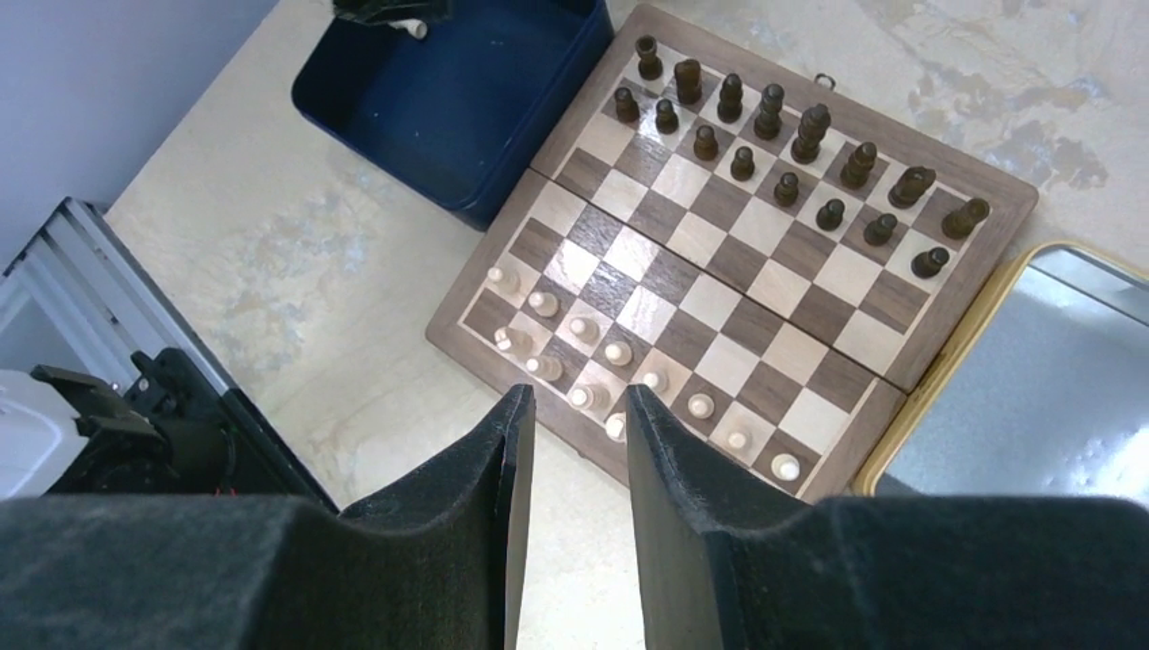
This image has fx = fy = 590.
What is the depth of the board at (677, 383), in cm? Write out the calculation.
Physical size ≈ 28.3 cm
Edges: (473, 258), (844, 486)
Size in the image = √((844 − 473)² + (486 − 258)²) = 435 px
Distance from the camera = focal length × physical size ÷ size in the image = 590 × 28.3 ÷ 435 = 38.4 cm
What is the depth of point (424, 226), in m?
0.459
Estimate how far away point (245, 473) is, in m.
0.459
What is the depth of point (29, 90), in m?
0.463
